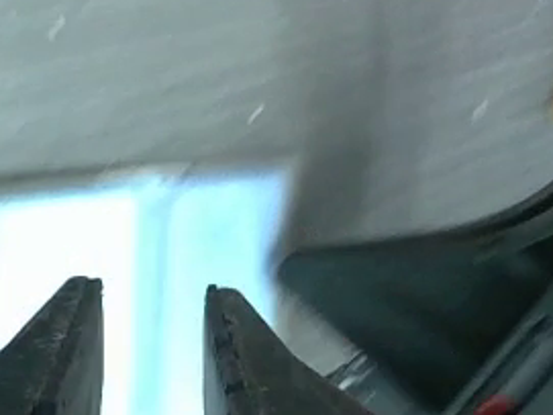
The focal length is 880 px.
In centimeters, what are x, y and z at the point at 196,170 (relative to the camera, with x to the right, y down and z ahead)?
(-2.9, -1.3, 31.7)

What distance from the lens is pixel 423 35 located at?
40.2cm

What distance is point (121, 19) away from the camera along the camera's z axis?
279 mm

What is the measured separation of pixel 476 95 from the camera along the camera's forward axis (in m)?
0.45

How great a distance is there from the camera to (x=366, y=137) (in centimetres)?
38.8

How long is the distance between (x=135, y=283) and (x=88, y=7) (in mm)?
93

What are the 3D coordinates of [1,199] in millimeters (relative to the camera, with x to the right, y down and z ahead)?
(-84, -2, 259)

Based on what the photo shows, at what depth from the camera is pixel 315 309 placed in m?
0.33

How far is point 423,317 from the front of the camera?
1.049 feet

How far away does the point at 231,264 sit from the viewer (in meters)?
0.34

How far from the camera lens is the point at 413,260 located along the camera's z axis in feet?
1.03

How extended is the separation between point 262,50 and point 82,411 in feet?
0.79

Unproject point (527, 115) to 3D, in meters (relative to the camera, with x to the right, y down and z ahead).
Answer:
(0.131, -0.049, 0.487)

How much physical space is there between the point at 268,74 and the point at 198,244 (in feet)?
0.23

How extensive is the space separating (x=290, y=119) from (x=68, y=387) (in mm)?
262

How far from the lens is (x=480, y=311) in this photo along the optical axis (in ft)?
1.03

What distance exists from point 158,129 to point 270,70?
2.25 inches

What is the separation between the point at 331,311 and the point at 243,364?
232mm

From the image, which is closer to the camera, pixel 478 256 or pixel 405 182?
pixel 478 256
